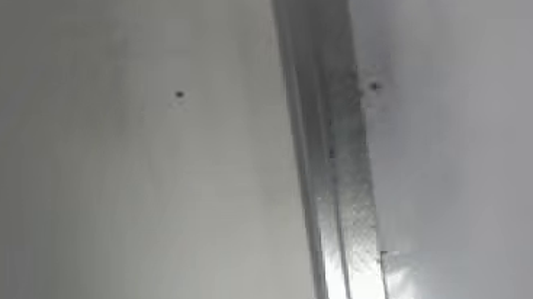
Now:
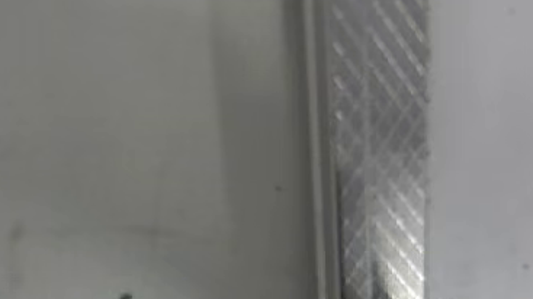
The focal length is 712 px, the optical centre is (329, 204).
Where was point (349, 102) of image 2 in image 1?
out of view
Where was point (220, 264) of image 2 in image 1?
[237, 68]
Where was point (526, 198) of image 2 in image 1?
[426, 17]
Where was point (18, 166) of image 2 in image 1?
[124, 7]
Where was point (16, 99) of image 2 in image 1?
out of view
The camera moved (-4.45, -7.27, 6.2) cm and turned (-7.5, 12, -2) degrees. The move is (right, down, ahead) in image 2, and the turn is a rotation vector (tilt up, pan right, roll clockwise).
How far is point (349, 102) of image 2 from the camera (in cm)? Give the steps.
In image 1: out of view, so can't triangulate
Depth by eye ≈ 10.6 cm
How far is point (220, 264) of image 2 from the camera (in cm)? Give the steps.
In image 1: (237, 68)
Lens distortion: small
Corrected for the turn = (237, 68) rotated by (7.5, -12, 2) degrees = (79, -48)
Shift in y = -48 − 264 = -312 px
Pixels from centre = -48 − 204 = -252 px
Depth = (focal length × move down − pixels from centre × move ahead) ÷ shift = (712 × (-7.27) − (-252) × 6.2) ÷ (-312) = (-5176.24 − (-1562.4)) ÷ (-312) = -3613.84 ÷ (-312) = 11.6 cm
